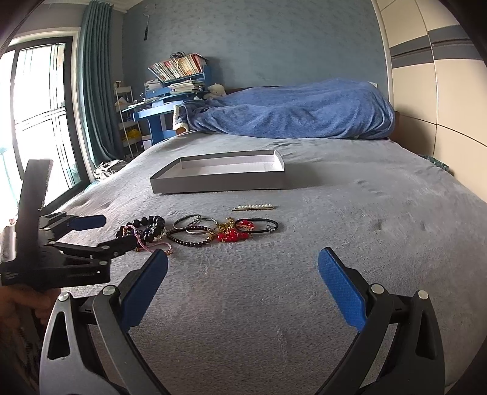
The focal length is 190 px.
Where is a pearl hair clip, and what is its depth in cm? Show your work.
Location: (246, 207)
Edge pixels: (233, 208), (273, 206)
Apparent size = sqrt((273 - 233)^2 + (208 - 206)^2) = 40 px
Real size ≈ 6.8 cm
Depth = focal length * real size / apparent size = 190 * 6.8 / 40 = 32.3 cm
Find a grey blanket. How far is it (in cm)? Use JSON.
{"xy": [246, 317], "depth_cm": 14.1}
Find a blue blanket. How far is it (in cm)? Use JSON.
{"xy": [338, 107], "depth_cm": 85.6}
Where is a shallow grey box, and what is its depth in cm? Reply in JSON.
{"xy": [203, 180], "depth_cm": 37.0}
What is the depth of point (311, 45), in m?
1.27
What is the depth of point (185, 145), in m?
0.90
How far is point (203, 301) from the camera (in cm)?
15.9
